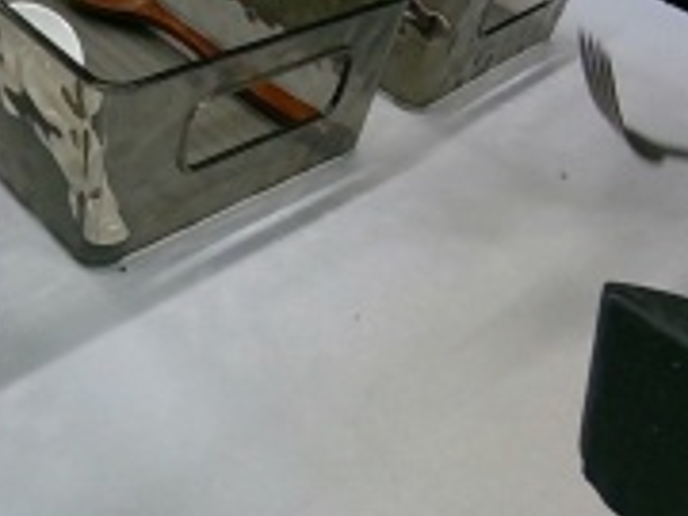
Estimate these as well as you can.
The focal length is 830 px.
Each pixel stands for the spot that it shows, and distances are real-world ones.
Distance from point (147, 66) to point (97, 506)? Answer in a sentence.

The segment joining point (97, 506) and point (147, 66) has a length of 226 mm.

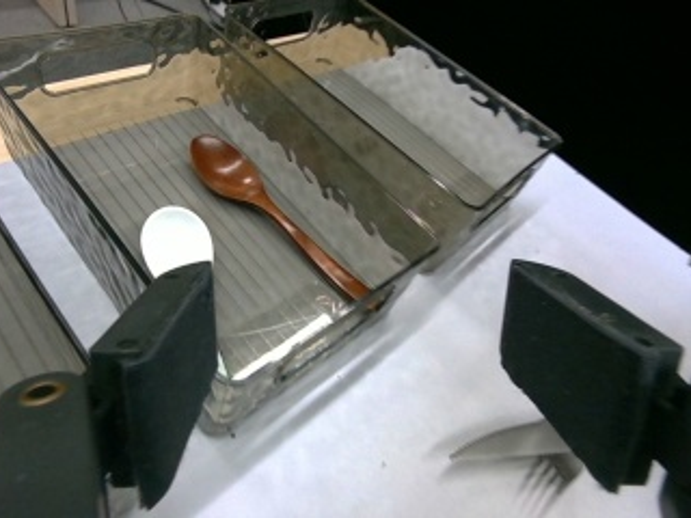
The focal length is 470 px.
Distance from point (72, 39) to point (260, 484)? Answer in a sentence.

The segment joining point (260, 484) and point (72, 39) has a length of 298 mm.

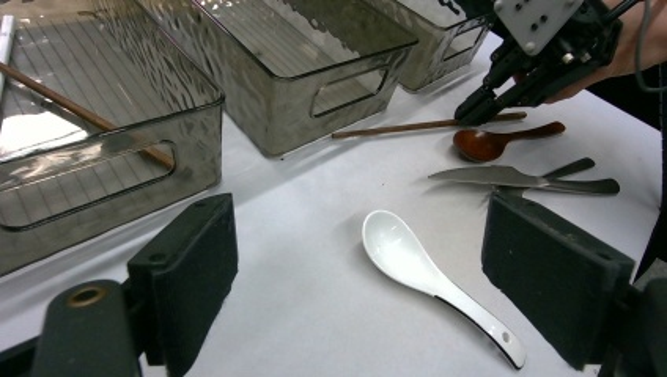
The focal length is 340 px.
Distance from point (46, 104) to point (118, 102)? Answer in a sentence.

The segment joining point (118, 102) and point (46, 104) has a length of 47 mm.

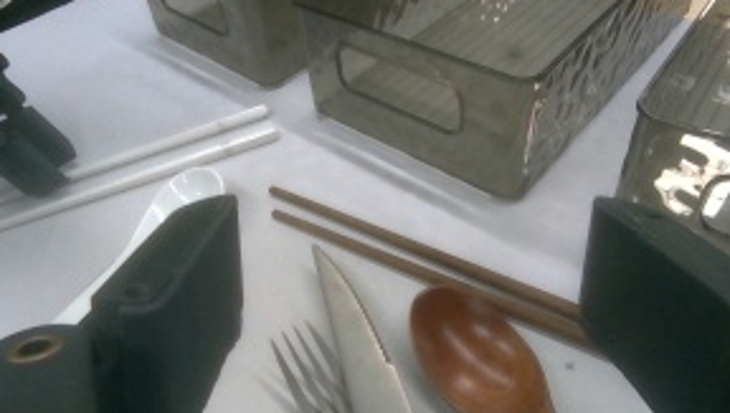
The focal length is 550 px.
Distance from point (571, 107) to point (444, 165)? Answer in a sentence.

The segment joining point (444, 165) and point (571, 107) has a length of 72 mm.

